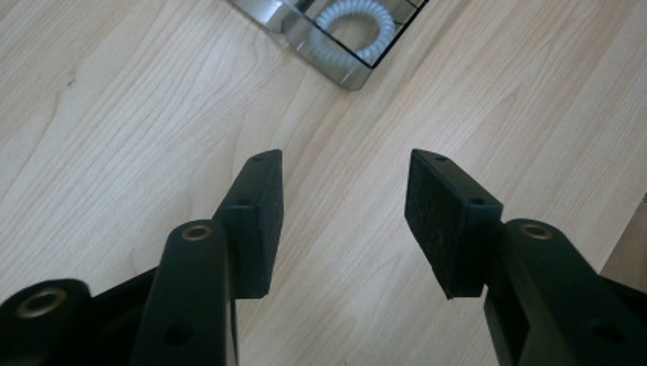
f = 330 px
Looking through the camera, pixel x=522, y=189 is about 229 millimeters away.
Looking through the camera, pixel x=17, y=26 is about 202 millimeters away.
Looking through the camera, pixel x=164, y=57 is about 210 millimeters away.
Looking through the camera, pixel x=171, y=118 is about 207 millimeters away.
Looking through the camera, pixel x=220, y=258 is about 67 millimeters away.
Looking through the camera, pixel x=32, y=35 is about 202 millimeters away.
